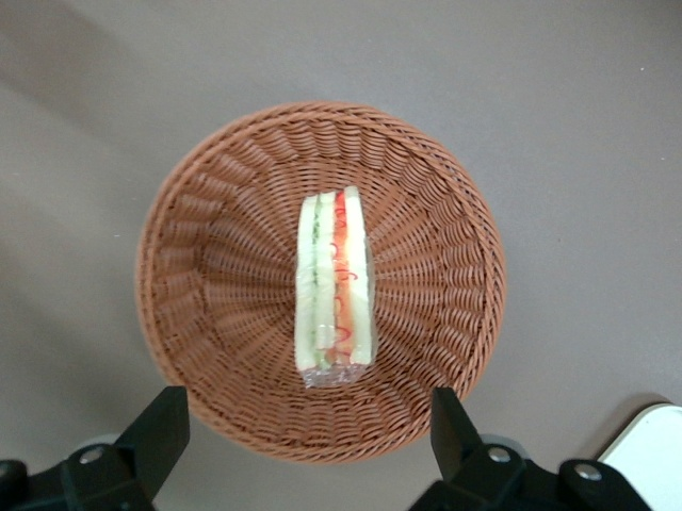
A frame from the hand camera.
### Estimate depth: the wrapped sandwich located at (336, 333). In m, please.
0.26

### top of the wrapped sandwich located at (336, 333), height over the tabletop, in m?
0.13

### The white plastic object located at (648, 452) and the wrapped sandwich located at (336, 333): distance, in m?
0.36

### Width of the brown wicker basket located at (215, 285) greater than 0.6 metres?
no

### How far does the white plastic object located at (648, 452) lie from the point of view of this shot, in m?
0.40

